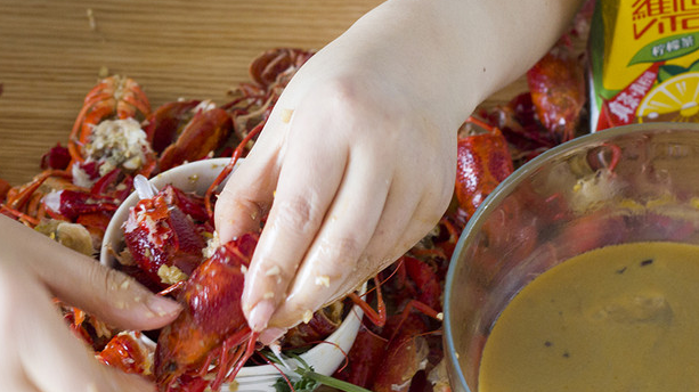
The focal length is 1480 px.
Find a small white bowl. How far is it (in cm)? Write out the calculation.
Position in the image: (250, 376)
Edges: (152, 177), (294, 382)
Size in the image = sqrt((294 - 152)^2 + (382 - 177)^2) = 249 px
True size ≈ 9.0 cm
Distance = focal length * true size / size in the image = 1480 * 9.0 / 249 = 53.5 cm
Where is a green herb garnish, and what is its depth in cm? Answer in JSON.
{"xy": [315, 381], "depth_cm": 53.0}
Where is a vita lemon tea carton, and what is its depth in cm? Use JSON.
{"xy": [677, 18], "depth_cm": 56.0}
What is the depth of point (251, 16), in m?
0.668
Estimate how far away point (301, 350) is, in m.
0.528
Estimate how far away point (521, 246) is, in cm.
55.2
